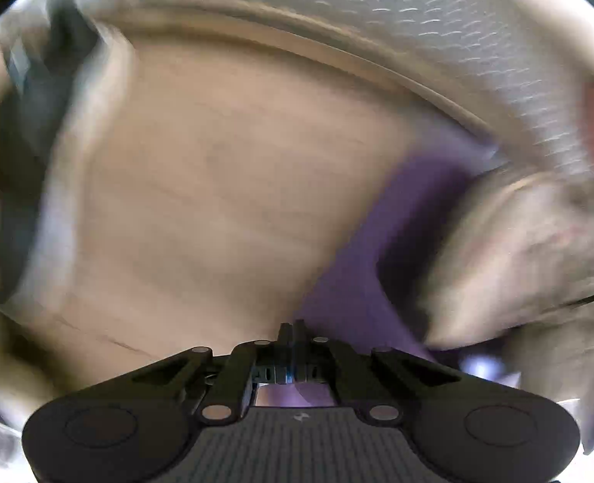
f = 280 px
I need to know: is point column 141, row 253 over 40cm from the camera? True or false?

false

Is the distance from the camera to point column 115, row 241 greater than the distance to point column 377, row 136? True or false?

false

what depth is point column 180, row 96 at

18.4cm

How far does point column 158, row 356 lie from the point of view of this shot?

17.0cm

How far back from the lens is point column 197, row 126?

18.6cm

Has point column 269, row 62 got more than 8.9cm of space between it and the camera? True or false?

true

What distance is there between point column 115, row 241 and point column 141, row 253?

2.3cm

